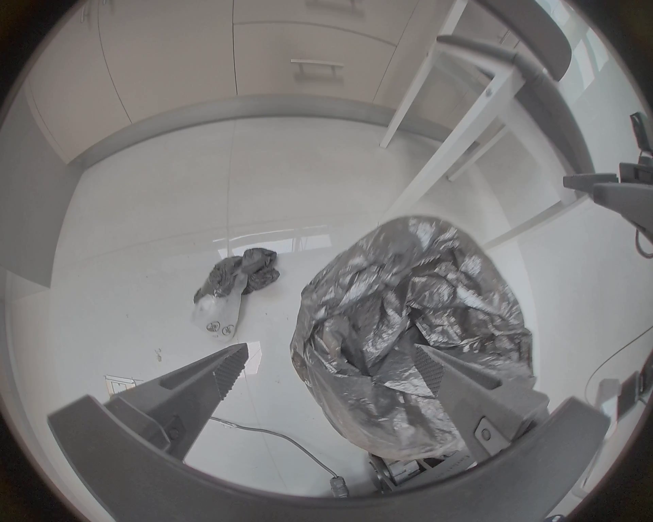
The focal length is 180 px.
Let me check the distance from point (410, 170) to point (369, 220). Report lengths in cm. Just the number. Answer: 32.3
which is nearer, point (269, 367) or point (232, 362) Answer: point (232, 362)
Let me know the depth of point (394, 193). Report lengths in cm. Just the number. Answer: 50.6
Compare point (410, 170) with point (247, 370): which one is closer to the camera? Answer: point (247, 370)
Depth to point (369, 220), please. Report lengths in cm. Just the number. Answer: 45.3
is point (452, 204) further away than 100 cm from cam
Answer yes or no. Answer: No.
